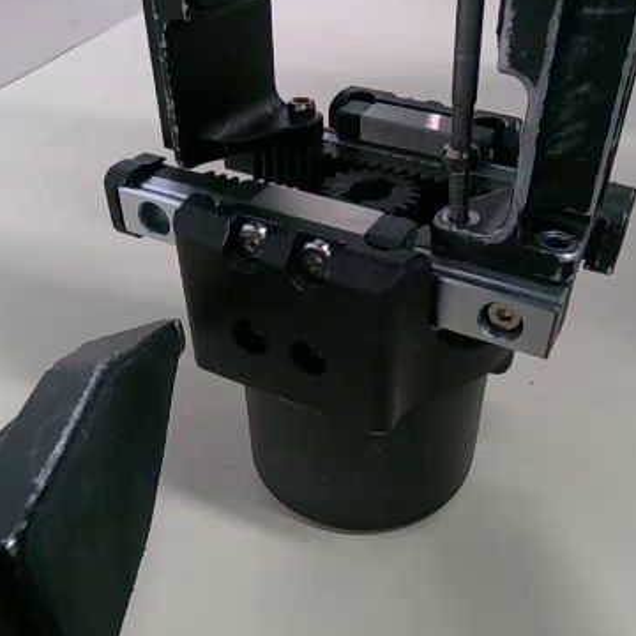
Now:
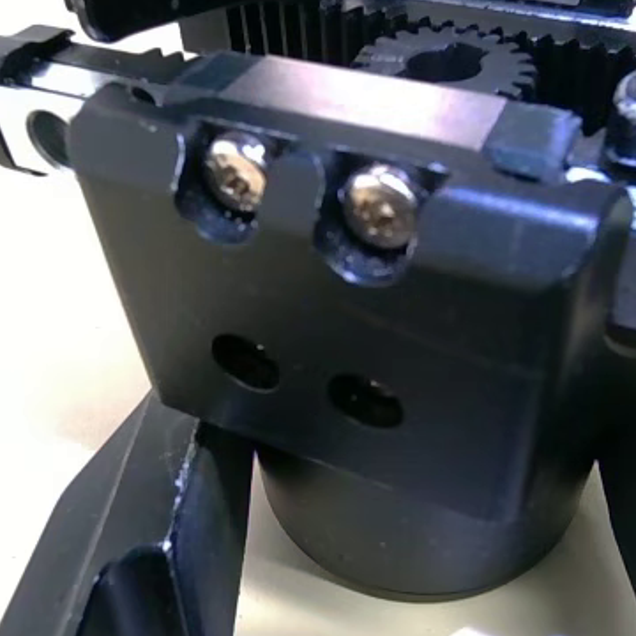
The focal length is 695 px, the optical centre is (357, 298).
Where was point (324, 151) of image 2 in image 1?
[293, 231]
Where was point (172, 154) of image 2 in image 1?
[223, 229]
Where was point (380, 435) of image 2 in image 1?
[321, 379]
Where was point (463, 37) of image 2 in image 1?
[384, 175]
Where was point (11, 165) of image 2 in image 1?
[123, 230]
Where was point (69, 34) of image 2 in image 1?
[163, 160]
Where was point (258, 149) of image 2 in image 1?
[263, 229]
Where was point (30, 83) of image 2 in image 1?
[144, 187]
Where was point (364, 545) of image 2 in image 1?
[316, 474]
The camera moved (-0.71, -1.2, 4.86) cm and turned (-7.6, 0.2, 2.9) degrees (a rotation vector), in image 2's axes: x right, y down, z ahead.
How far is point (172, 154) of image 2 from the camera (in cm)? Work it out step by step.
Match in image 1: (223, 229)
Lens distortion: small
Corrected for the turn = (223, 229) rotated by (7.6, -0.2, -2.9) degrees = (212, 141)
Parallax in x = 212 - 172 = 40 px
Pixels from centre = 212 - 357 = -145 px
Depth = (focal length * move right - pixels from centre * move ahead) / parallax = (695 * (-0.71) - (-145) * 4.86) / 40 = (-493.45 - (-704.7)) / 40 = 211.25 / 40 = 5.3 cm
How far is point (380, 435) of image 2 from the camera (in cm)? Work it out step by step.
Match in image 1: (321, 379)
Lens distortion: small
Corrected for the turn = (321, 379) rotated by (7.6, -0.2, -2.9) degrees = (321, 288)
Parallax in y = 288 - 435 = -147 px
Pixels from centre = 288 - 298 = -10 px
Depth = (focal length * move down - pixels from centre * move ahead) / parallax = (695 * (-1.2) - (-10) * 4.86) / (-147) = (-834 - (-48.6)) / (-147) = -785.4 / (-147) = 5.3 cm
